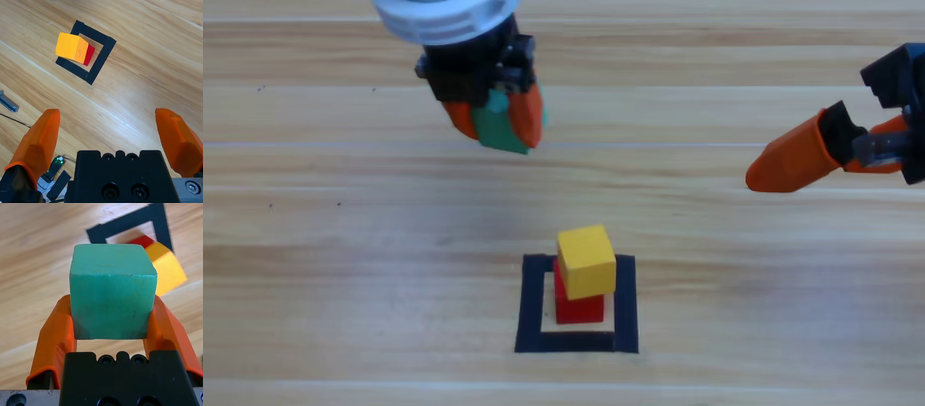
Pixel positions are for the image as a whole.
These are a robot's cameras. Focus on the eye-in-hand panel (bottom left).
Is the green cube at (x=111, y=290) small enough across to fit a 20 mm opening? (Y/N)
Answer: N
For this image, determine the depth of the green cube at (x=111, y=290). Measure in millimeters. Just the number.
Answer: 102
